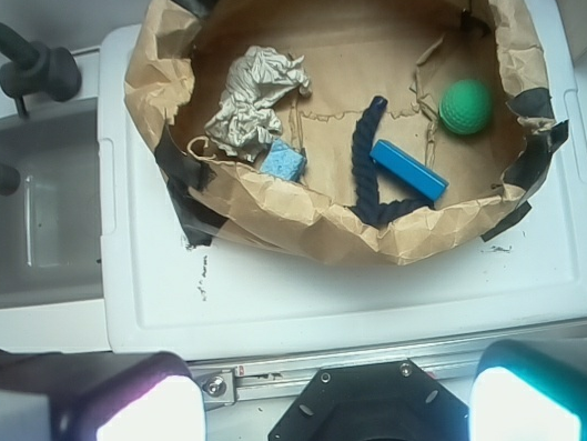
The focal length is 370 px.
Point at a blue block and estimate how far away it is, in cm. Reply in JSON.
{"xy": [385, 153], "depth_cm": 27.8}
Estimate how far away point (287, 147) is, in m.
0.28
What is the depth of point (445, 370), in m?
0.29
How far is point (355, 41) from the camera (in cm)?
31.4
